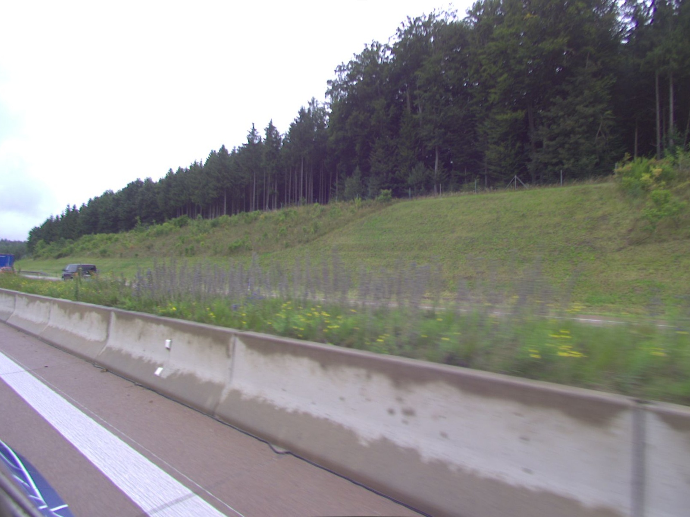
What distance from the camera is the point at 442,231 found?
40424 mm

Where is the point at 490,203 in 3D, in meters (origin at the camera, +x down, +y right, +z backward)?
(-5.54, 15.03, -43.81)

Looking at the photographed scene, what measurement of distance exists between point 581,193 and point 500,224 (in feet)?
26.5

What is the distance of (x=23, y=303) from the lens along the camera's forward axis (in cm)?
1093

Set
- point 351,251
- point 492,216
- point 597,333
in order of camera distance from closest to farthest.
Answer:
point 597,333 < point 492,216 < point 351,251

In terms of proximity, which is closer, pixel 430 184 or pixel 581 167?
pixel 581 167

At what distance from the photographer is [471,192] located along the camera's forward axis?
5606 centimetres

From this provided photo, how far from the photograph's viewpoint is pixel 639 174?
1317 inches

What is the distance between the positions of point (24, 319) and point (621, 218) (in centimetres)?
3418

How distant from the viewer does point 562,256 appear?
91.4 feet

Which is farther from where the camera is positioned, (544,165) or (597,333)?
(544,165)

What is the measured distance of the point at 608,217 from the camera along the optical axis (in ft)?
102

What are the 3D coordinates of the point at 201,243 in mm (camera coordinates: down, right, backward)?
(-2596, -24752, -75974)

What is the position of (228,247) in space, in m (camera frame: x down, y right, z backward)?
(-1.49, -15.66, -59.05)

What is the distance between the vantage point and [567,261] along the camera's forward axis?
27026 millimetres

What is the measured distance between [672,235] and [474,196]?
25.6m

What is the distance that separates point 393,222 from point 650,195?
1017 inches

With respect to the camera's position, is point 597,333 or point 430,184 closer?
point 597,333

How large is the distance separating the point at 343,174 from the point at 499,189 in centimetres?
3174

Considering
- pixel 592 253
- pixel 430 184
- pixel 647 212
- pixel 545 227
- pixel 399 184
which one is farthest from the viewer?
pixel 399 184

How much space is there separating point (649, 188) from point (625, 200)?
193 cm

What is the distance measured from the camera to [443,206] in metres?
48.2

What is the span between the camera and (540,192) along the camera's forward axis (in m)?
42.0
